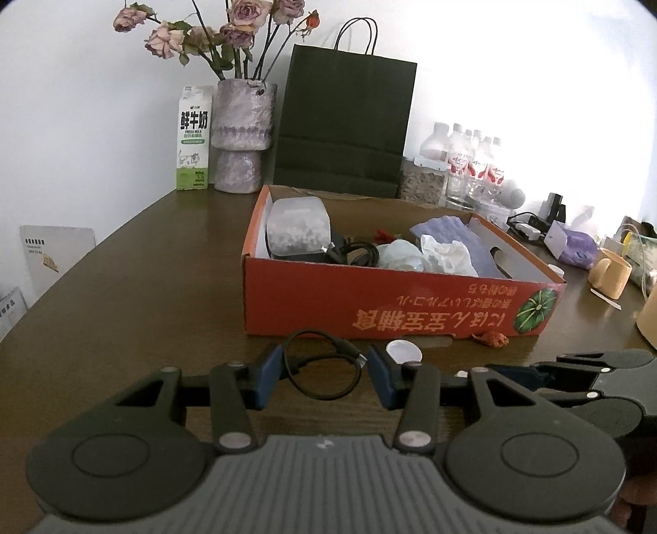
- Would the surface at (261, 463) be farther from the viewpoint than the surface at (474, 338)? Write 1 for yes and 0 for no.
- 0
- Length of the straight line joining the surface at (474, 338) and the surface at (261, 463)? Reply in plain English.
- 27.6 cm
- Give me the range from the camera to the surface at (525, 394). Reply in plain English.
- That's 7.1 cm.
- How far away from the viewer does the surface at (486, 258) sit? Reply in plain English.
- 35.0 cm from the camera.
